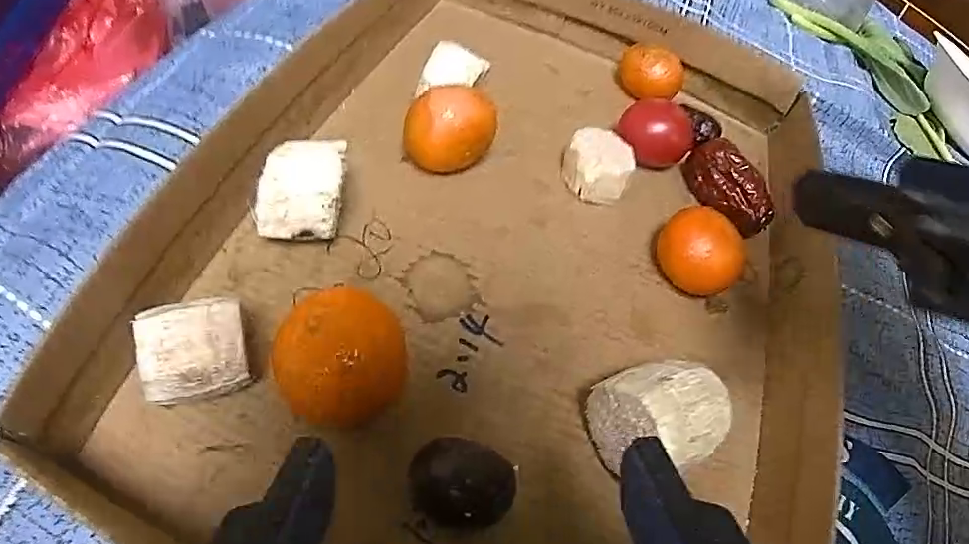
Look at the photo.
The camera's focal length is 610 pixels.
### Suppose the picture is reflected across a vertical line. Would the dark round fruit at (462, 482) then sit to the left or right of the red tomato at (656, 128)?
Right.

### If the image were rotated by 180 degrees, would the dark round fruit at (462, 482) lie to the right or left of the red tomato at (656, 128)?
Right.

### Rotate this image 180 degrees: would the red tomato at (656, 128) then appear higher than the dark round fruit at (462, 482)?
No.

